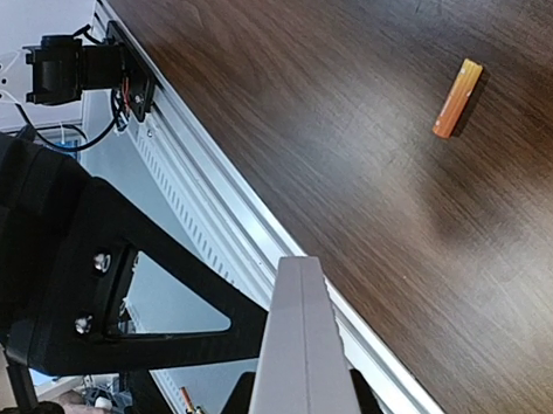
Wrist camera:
1. I need to know if pixel (229, 26) is closer than 10cm to the camera. Format: JSON
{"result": false}
2. Camera-wise, pixel (110, 216) or pixel (530, 247), which is closer? Format: JSON
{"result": "pixel (110, 216)"}
3. Tell me how far it is between pixel (229, 26) and pixel (530, 247). Measure in cm. Format: JSON
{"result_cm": 28.8}
